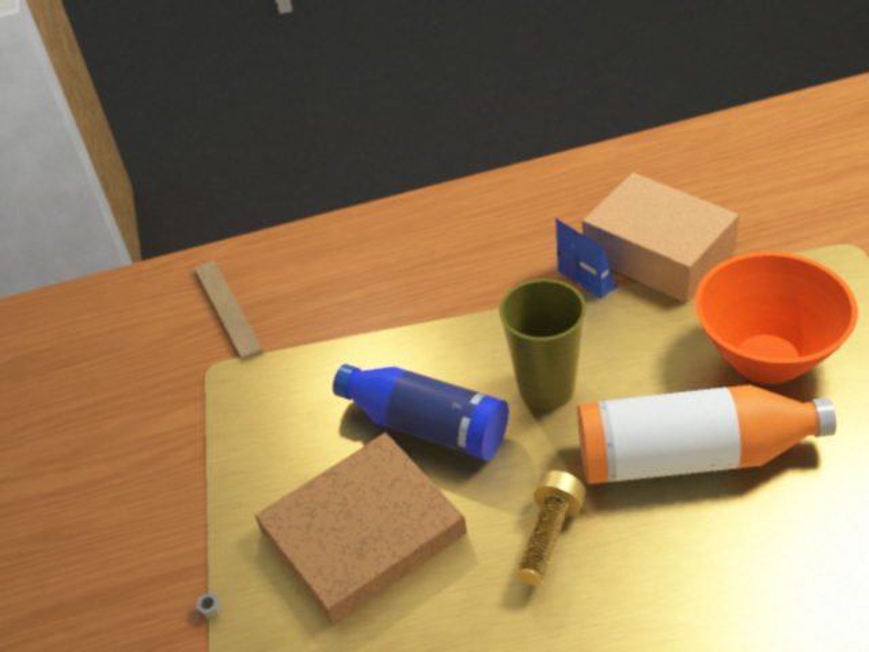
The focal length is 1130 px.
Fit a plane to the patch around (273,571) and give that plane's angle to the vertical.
Approximately 90°

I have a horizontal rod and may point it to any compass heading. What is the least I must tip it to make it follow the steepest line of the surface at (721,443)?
Approximately 59°

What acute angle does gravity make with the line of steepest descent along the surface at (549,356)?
Approximately 6°

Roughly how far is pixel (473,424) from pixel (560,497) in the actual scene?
Approximately 9.2 centimetres

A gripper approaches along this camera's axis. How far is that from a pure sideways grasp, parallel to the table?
Approximately 45°

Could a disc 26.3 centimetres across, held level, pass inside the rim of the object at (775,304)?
No

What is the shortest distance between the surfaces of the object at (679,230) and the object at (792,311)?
Approximately 3.3 centimetres

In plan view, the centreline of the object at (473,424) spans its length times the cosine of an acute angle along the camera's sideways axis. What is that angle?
Approximately 27°

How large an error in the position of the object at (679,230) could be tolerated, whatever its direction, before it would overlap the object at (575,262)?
Approximately 0.8 centimetres

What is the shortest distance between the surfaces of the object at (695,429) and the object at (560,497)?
Approximately 0.7 centimetres

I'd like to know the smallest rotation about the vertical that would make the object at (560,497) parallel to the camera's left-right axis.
Approximately 69°

